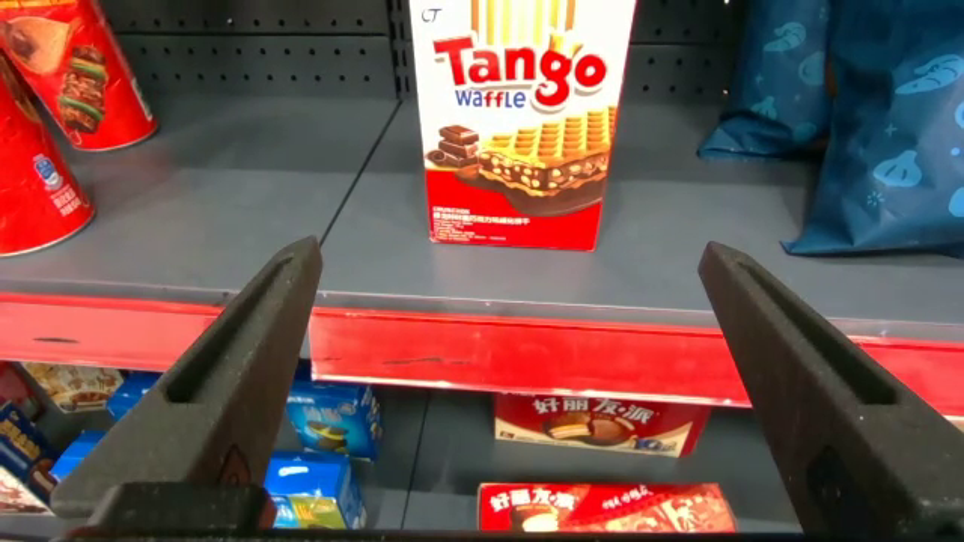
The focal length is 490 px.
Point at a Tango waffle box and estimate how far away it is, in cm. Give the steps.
Location: (520, 59)
Endpoints: (420, 124), (615, 124)
Size in pixels = 615 − 420 = 195 px
True size ≈ 10.7 cm
Depth = focal length × true size / size in pixels = 490 × 10.7 / 195 = 26.9 cm
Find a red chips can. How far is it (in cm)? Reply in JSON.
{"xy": [45, 204], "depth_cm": 29.9}
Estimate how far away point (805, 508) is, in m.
0.083
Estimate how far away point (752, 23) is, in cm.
37.4
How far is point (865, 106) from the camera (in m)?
0.281
